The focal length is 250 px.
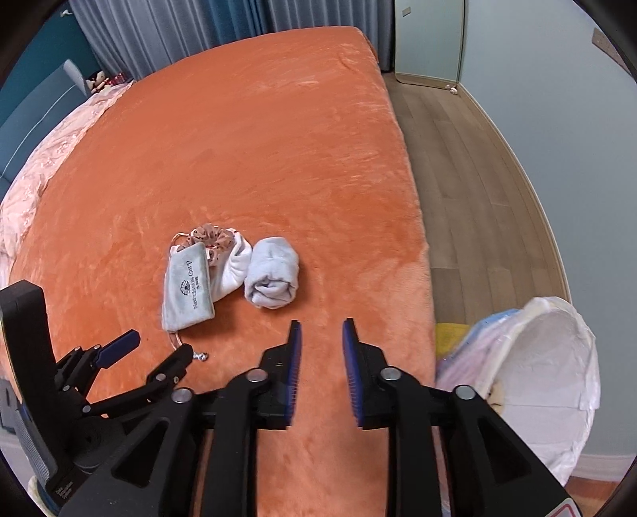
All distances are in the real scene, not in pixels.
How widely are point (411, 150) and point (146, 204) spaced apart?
1.065 metres

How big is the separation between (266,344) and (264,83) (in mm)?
577

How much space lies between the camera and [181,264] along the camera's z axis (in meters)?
0.221

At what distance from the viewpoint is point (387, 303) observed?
0.768 feet

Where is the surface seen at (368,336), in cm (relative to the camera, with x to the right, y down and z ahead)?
(4.5, 6.4, 22.0)

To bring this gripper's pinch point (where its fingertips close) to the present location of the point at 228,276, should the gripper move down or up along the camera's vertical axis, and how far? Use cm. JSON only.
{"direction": "up", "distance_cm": 2.7}

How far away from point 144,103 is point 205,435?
1.086m

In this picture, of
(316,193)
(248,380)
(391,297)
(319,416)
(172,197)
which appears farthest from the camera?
(172,197)

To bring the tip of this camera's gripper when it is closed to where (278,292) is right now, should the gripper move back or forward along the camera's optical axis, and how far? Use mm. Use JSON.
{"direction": "forward", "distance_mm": 82}

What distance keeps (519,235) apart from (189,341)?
3.723ft

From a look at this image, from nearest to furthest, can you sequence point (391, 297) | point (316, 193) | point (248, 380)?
1. point (248, 380)
2. point (391, 297)
3. point (316, 193)

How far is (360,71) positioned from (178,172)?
0.467 metres

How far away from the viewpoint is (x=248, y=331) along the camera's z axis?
233 mm

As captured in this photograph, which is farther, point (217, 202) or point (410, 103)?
point (410, 103)

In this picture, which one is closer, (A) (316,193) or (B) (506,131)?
(A) (316,193)

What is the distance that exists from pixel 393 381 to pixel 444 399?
20 millimetres

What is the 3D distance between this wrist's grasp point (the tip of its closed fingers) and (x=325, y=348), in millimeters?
97

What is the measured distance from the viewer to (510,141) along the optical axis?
0.875 m

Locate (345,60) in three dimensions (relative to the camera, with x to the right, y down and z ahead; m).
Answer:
(0.068, -0.558, 0.489)

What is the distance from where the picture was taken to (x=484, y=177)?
909mm

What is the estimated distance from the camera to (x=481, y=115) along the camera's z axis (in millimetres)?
1060

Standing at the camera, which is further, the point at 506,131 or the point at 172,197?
the point at 506,131

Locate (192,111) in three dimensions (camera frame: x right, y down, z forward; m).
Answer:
(-0.313, -0.381, 0.458)

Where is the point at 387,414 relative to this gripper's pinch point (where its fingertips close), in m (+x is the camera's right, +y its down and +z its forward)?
(0.020, 0.009, -0.064)

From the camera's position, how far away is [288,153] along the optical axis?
13.05 inches

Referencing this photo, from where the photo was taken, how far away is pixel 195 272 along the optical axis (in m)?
0.219

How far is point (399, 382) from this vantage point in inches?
2.90
